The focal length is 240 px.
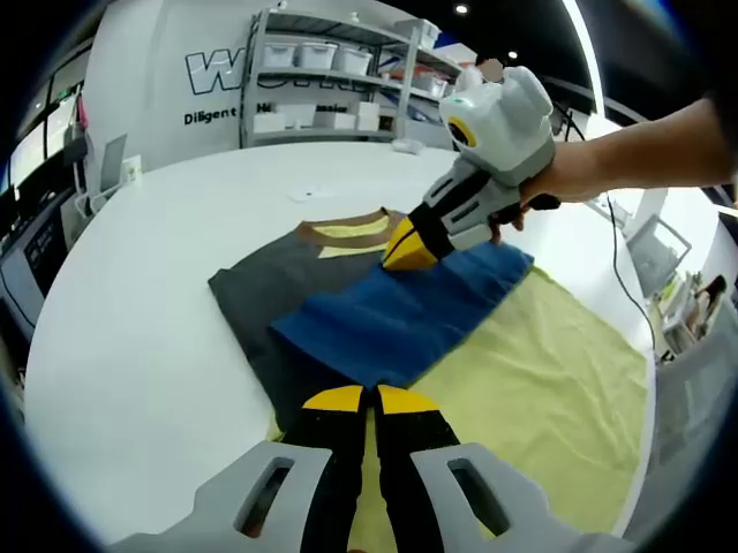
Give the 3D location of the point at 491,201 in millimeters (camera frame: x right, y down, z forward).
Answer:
(87, -55, 161)

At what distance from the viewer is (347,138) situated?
8.054ft

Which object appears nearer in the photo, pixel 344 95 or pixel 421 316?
pixel 421 316

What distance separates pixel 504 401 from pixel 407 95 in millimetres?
2679

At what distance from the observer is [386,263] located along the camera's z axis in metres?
0.220

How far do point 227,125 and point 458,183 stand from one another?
2509 millimetres

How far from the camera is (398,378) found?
5.35 inches

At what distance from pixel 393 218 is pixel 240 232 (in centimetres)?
19.5

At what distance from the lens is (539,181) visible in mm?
147

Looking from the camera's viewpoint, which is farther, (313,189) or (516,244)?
(313,189)

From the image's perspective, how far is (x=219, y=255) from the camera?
216 millimetres

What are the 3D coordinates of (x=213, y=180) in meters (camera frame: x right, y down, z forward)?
(-0.337, -0.202, 0.409)

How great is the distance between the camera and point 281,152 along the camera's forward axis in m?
0.650

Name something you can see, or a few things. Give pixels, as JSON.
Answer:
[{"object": "white table", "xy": [140, 347]}, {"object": "background shelves", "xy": [336, 80]}]

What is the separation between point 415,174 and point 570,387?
569mm

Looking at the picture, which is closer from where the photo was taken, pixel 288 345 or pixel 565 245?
pixel 288 345

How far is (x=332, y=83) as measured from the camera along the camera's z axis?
6.799 ft

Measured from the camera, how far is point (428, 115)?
2.998 m
